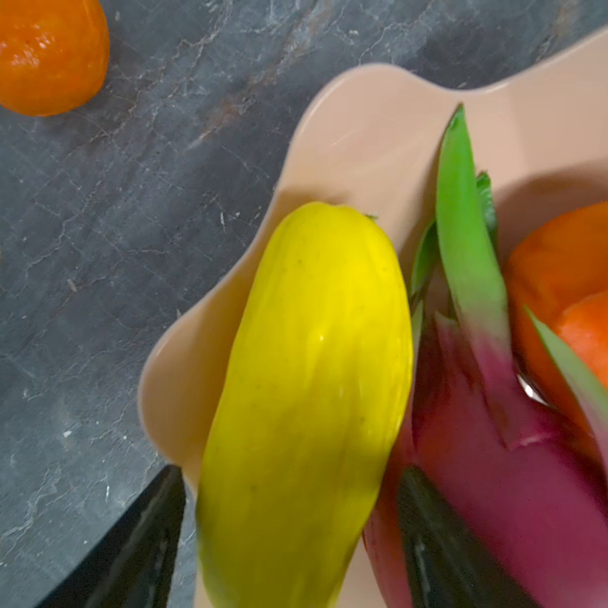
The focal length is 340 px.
Is the fruit bowl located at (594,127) left or right of the gripper, and by how much (inches)? Reply in plain English.
=> 4.2in right to line up with the fruit bowl.
Compute the up-down displacement of the fruit bowl from the gripper's pointing axis in the tool frame. Use inches. Reply in plain English.
=> It's 3.3in up.
fingertips to the yellow oval fruit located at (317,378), full move in tool frame pls
Use inches. Reply in plain English.
=> 0.3in right, 1.3in up and 0.2in forward in the gripper frame.
Is the fruit bowl beyond where the jaws end up after a 6in advance along their pointing direction? Return a boolean.
=> False
